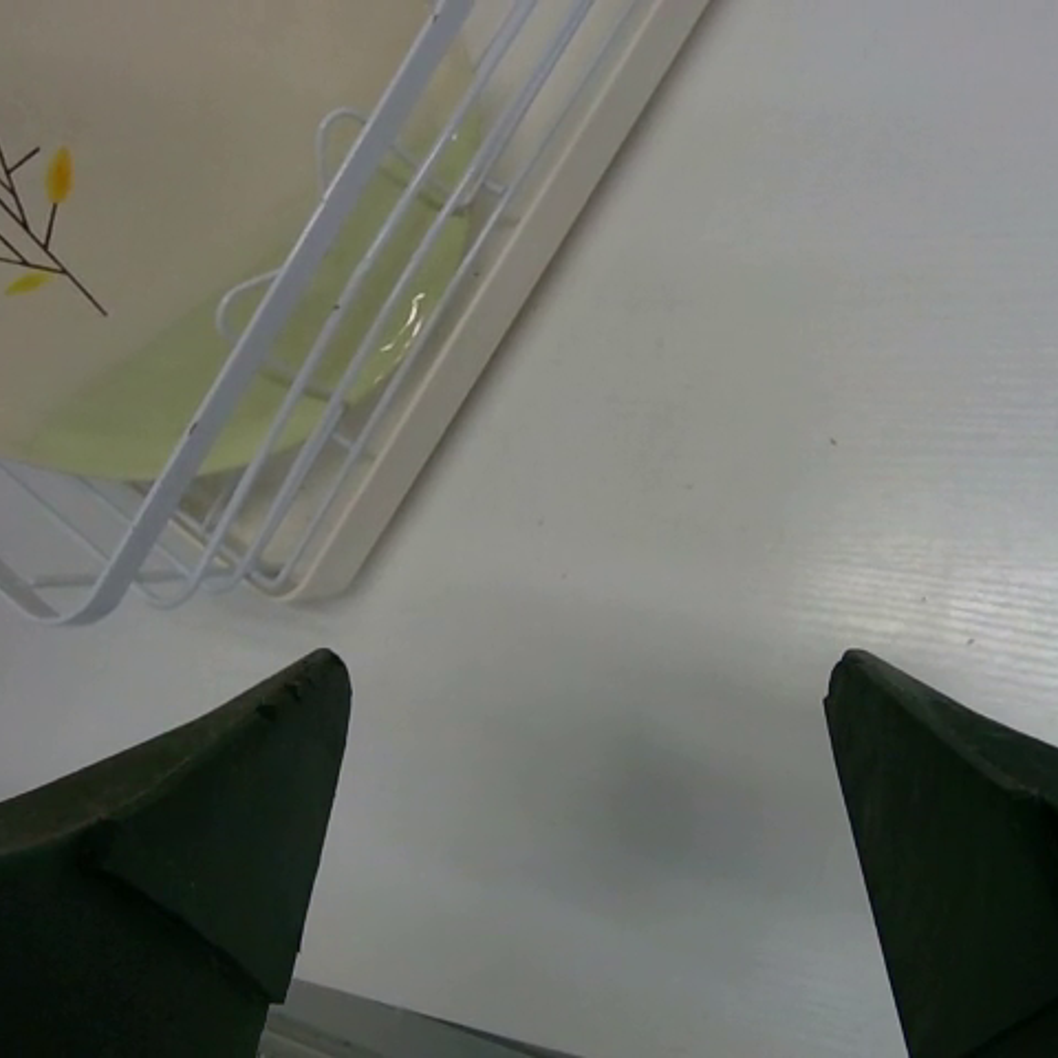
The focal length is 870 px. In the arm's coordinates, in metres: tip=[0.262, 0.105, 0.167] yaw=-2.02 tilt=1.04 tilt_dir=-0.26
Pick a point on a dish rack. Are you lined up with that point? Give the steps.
Dish rack: pixel (569, 71)
Going straight down, the gripper lands at: (744, 676)
Gap right in the picture ≈ -0.051 m
Gap up in the picture ≈ 0.231 m
Picture right, in the arm's axes = (cos(yaw), sin(yaw)) = (cos(-2.02), sin(-2.02)) = (-0.434, -0.901)
Picture up, in the arm's axes = (-sin(yaw), cos(yaw)) = (0.901, -0.434)
Move = gap right × picture right + gap up × picture up = -0.051 × (-0.434, -0.901) + 0.231 × (0.901, -0.434) = (0.230, -0.054) m
Target = tip + move = (0.262, 0.105) + (0.230, -0.054) = (0.492, 0.051) m
Distance to move = √(0.230² + (-0.054)²) = 0.236 m
Lined up (within 0.02 m)? 0.236 ≥ 0.02, so no
